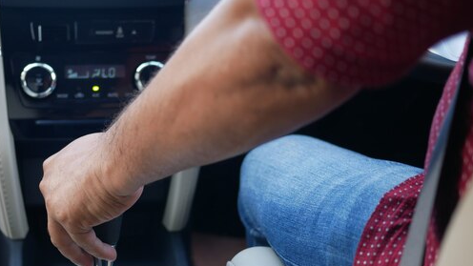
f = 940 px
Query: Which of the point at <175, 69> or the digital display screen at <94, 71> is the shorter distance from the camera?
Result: The point at <175, 69> is nearer.
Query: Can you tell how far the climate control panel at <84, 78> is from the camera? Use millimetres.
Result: Approximately 1368mm.
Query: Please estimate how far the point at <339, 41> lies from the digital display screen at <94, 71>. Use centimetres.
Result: Estimated: 70.1cm.
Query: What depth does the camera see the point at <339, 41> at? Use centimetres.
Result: Roughly 71.2cm.
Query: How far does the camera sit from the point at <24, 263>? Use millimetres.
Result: The point at <24, 263> sits about 1409mm away.
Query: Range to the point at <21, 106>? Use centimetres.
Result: Estimated at 135.3cm.
